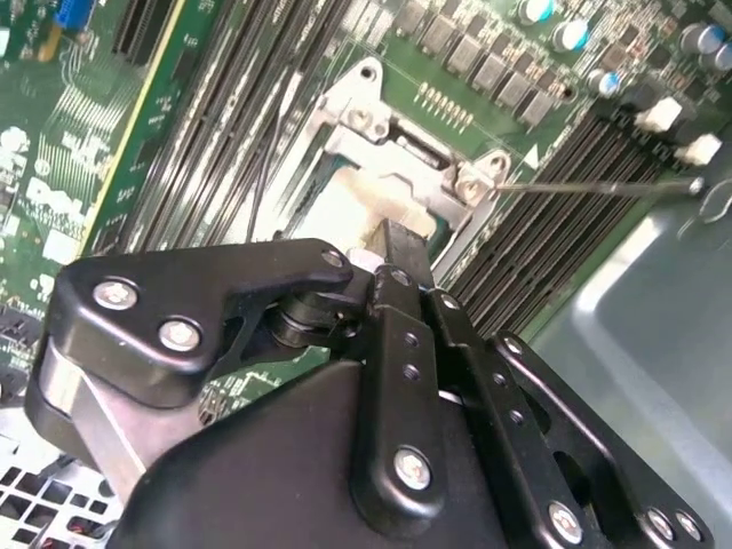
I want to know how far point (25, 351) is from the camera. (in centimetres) 19.6 centimetres
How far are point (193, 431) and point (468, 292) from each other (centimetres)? 14.0 centimetres
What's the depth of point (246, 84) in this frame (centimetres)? 15.1 centimetres
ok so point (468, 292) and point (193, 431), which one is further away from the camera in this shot point (468, 292)
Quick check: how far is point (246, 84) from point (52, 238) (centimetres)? 9.9 centimetres
